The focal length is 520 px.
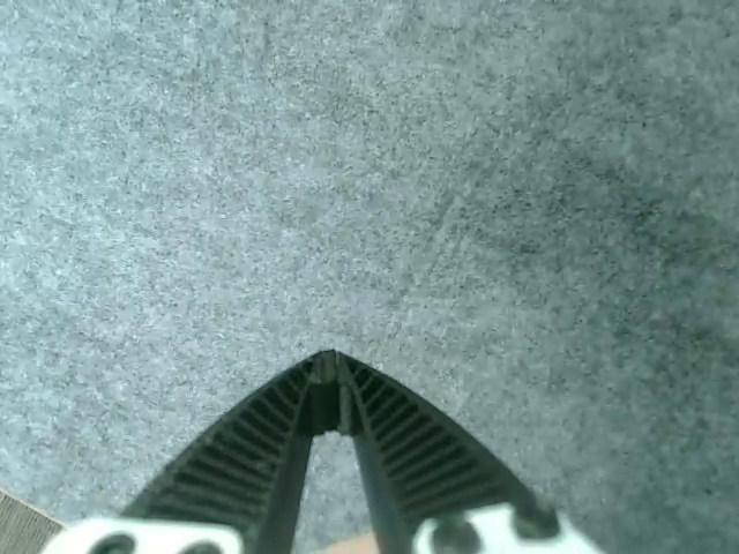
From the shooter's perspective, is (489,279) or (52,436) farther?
(52,436)

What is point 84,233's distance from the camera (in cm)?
25.2

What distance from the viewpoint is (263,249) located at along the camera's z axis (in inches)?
9.77

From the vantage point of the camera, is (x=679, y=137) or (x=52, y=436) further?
(x=52, y=436)

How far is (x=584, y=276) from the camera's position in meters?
0.243

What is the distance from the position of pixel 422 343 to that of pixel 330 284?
2.05 inches

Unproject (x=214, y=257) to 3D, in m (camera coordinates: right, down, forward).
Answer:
(-0.074, -0.010, 0.250)

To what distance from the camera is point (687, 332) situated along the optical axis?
244 millimetres

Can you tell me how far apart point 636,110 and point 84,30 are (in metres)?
0.250

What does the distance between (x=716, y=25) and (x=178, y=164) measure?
24.7 centimetres

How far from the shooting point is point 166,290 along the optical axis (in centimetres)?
25.4

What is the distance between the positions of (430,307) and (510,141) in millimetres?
84

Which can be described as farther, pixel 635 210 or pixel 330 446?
pixel 330 446

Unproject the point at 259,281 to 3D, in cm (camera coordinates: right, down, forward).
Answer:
(-5.2, 0.1, 25.0)

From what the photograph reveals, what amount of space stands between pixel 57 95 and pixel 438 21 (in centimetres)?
17.8

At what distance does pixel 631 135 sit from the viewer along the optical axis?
0.232 m

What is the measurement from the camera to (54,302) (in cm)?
25.8

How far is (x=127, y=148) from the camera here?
24.5 centimetres

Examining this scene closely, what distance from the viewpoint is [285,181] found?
24.3 cm

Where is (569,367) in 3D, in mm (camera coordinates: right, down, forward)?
(96, 43, 249)
